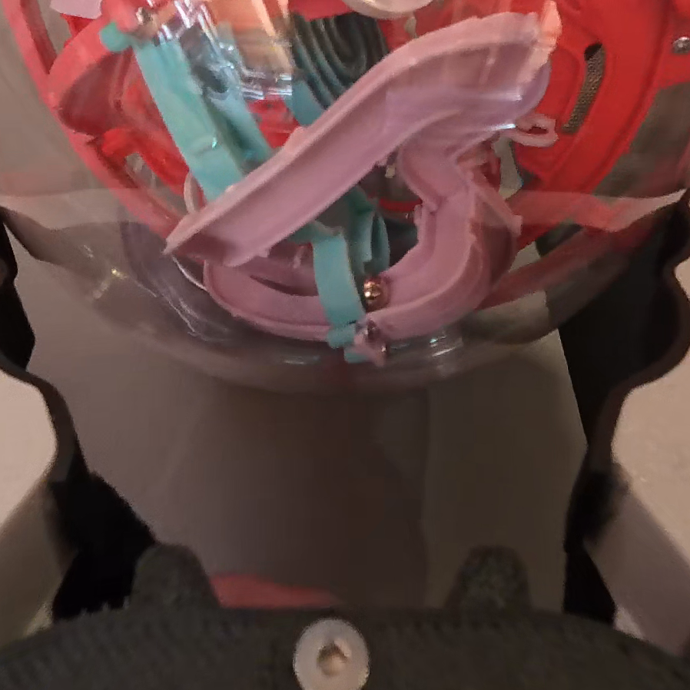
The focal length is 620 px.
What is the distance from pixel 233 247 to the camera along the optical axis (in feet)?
0.291

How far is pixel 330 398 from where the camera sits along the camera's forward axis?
21.6cm

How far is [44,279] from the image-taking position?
7.96 inches

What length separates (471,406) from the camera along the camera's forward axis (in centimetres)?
22.6

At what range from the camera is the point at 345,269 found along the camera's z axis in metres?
0.095

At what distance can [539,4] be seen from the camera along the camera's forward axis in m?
0.081

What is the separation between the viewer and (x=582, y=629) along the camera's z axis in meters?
0.057
